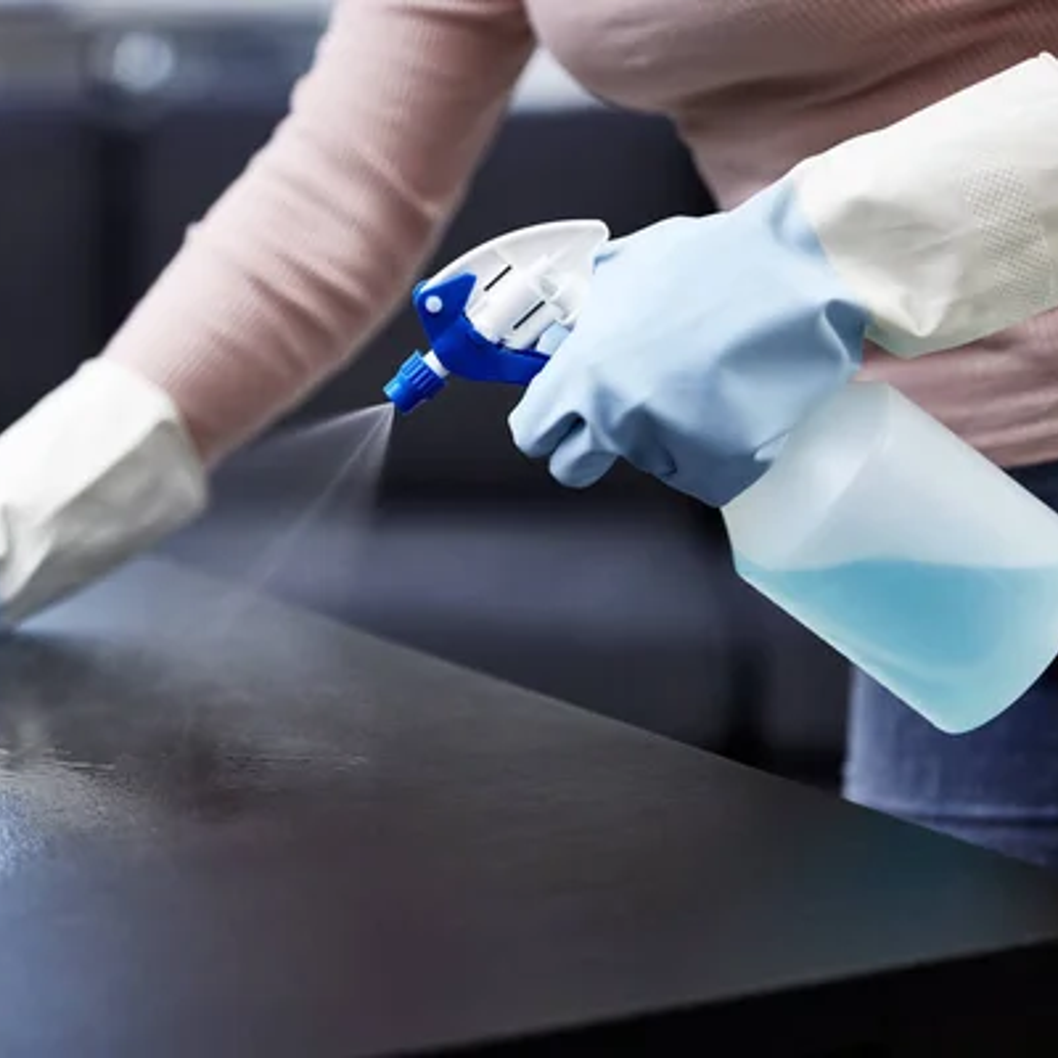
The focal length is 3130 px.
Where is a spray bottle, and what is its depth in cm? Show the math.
Position in the image: (823, 501)
Edges: (443, 273), (1056, 644)
Apparent span = √((1056 − 443)² + (644 − 273)²) = 717 px
Physical span ≈ 24.4 cm
Distance from the camera = focal length × physical span ÷ apparent span = 3130 × 24.4 ÷ 717 = 106.5 cm
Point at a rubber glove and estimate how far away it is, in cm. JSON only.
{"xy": [829, 284], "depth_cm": 103.4}
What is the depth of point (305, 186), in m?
1.38
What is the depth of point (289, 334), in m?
1.37
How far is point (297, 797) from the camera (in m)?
1.09
